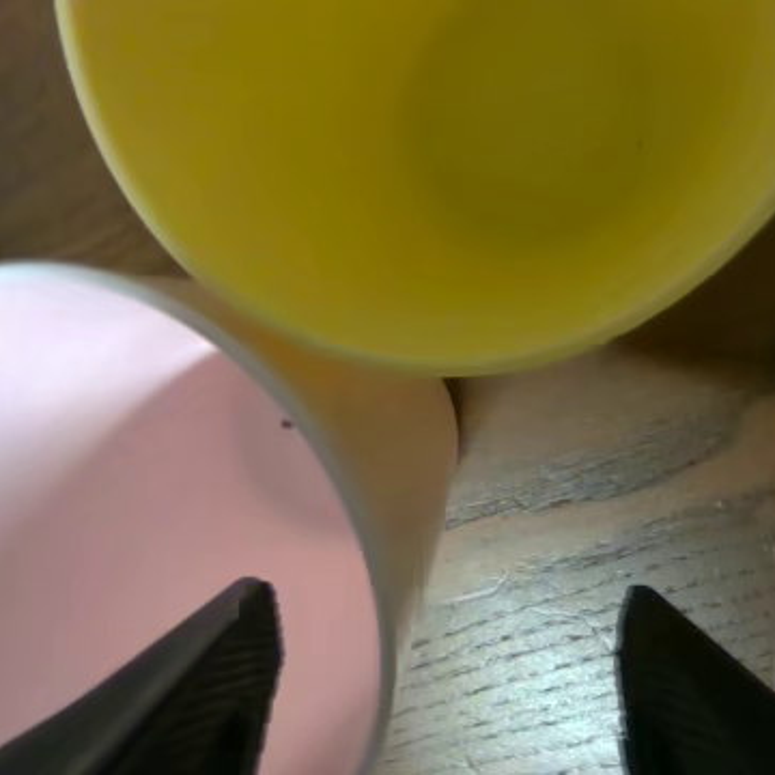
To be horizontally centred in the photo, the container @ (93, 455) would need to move right.
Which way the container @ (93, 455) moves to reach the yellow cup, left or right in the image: right.
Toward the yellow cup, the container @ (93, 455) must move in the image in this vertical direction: up.
